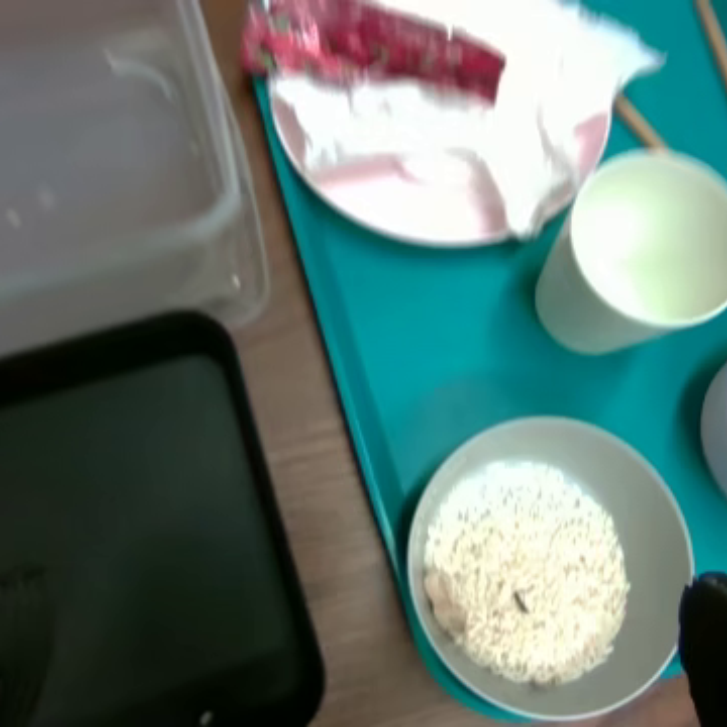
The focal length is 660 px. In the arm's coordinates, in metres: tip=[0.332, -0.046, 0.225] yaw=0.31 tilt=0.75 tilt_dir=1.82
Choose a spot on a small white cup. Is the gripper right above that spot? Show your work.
Small white cup: at (645, 273)
Spot straight below the gripper: (339, 574)
Error right in the picture ≈ 0.151 m
Error up in the picture ≈ 0.146 m
Picture right, in the arm's axes = (cos(yaw), sin(yaw)) = (cos(0.31), sin(0.31)) = (0.952, 0.305)
Picture up, in the arm's axes = (-sin(yaw), cos(yaw)) = (-0.305, 0.952)
Move = error right × picture right + error up × picture up = 0.151 × (0.952, 0.305) + 0.146 × (-0.305, 0.952) = (0.099, 0.185) m
Target = tip + move = (0.332, -0.046) + (0.099, 0.185) = (0.431, 0.139) m
Distance to move = √(0.099² + 0.185²) = 0.210 m
Lined up (within 0.02 m)? 0.210 ≥ 0.02, so no
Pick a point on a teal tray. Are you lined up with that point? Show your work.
Teal tray: at (447, 362)
Spot straight below the gripper: (339, 574)
Error right in the picture ≈ 0.052 m
Error up in the picture ≈ 0.104 m
Picture right, in the arm's axes = (cos(yaw), sin(yaw)) = (cos(0.31), sin(0.31)) = (0.952, 0.305)
Picture up, in the arm's axes = (-sin(yaw), cos(yaw)) = (-0.305, 0.952)
Move = error right × picture right + error up × picture up = 0.052 × (0.952, 0.305) + 0.104 × (-0.305, 0.952) = (0.018, 0.115) m
Target = tip + move = (0.332, -0.046) + (0.018, 0.115) = (0.350, 0.069) m
Distance to move = √(0.018² + 0.115²) = 0.116 m
Lined up (within 0.02 m)? 0.116 ≥ 0.02, so no
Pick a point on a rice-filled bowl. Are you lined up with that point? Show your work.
Rice-filled bowl: at (552, 548)
Spot straight below the gripper: (339, 574)
Error right in the picture ≈ 0.099 m
Error up in the picture ≈ 0.013 m
Picture right, in the arm's axes = (cos(yaw), sin(yaw)) = (cos(0.31), sin(0.31)) = (0.952, 0.305)
Picture up, in the arm's axes = (-sin(yaw), cos(yaw)) = (-0.305, 0.952)
Move = error right × picture right + error up × picture up = 0.099 × (0.952, 0.305) + 0.013 × (-0.305, 0.952) = (0.090, 0.043) m
Target = tip + move = (0.332, -0.046) + (0.090, 0.043) = (0.422, -0.003) m
Distance to move = √(0.090² + 0.043²) = 0.100 m
Lined up (within 0.02 m)? 0.100 ≥ 0.02, so no
